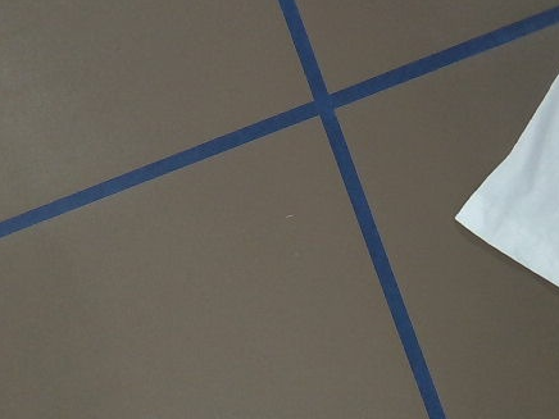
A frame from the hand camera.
how far away is the spot at pixel (298, 5) from the camera in this shot
Use inches.
15.4 inches

I'd like the distance from the camera to the spot at pixel (542, 208). Use inches.
14.1 inches

What is the distance between the camera and the spot at pixel (135, 253)? Use inches.
16.0 inches

What's the z-distance of the spot at pixel (39, 329) from the camera? Use inches.
16.4 inches

what's the real distance the spot at pixel (542, 208) to the spot at pixel (341, 395)
Use inches.
6.8 inches

